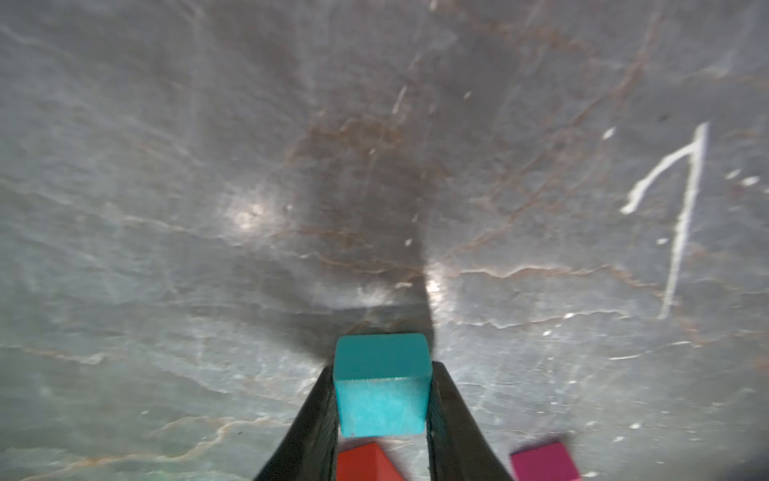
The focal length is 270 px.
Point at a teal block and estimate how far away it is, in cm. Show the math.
Pixel: (383, 366)
Edge pixels: (381, 334), (385, 435)
Size in the image = sqrt((385 - 381)**2 + (435 - 334)**2) = 101 px
Physical size ~ 3.2 cm
Distance from the camera = focal length * physical size / size in the image = 270 * 3.2 / 101 = 8.6 cm
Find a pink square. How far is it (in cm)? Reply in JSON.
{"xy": [546, 463], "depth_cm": 13.4}
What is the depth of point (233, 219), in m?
0.07
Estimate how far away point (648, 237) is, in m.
0.08
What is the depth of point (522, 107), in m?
0.06
